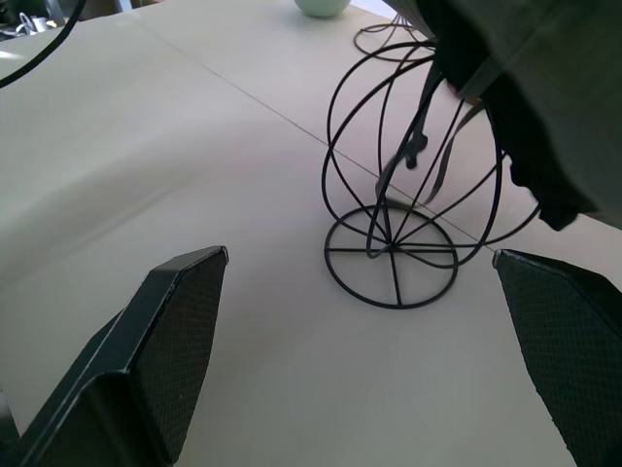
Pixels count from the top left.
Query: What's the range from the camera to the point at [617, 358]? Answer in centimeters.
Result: About 6.1 centimeters.
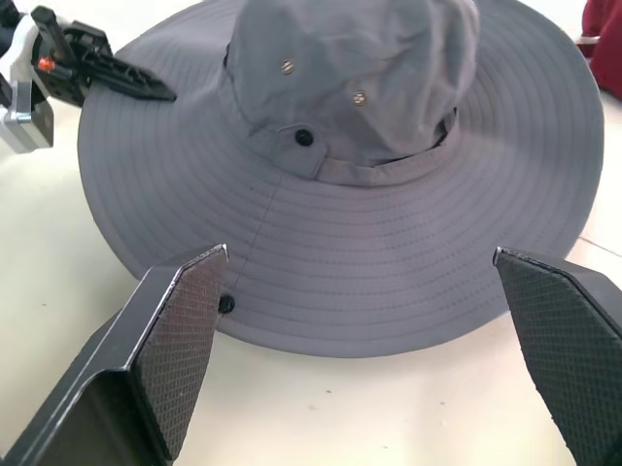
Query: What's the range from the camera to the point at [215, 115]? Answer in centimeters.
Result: About 21.1 centimeters.
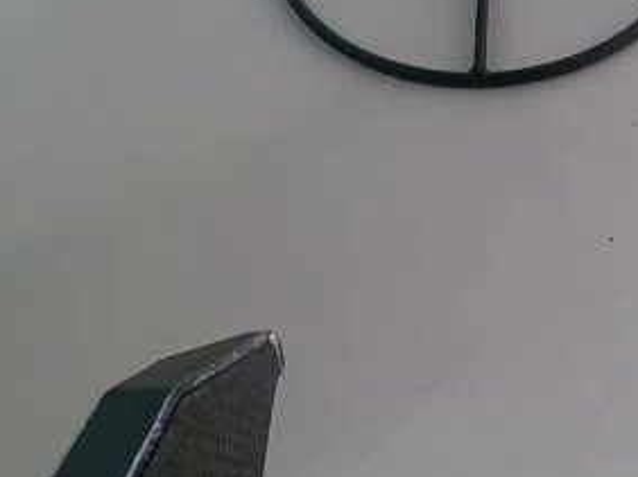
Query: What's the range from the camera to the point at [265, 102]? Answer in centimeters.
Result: About 25.3 centimeters.
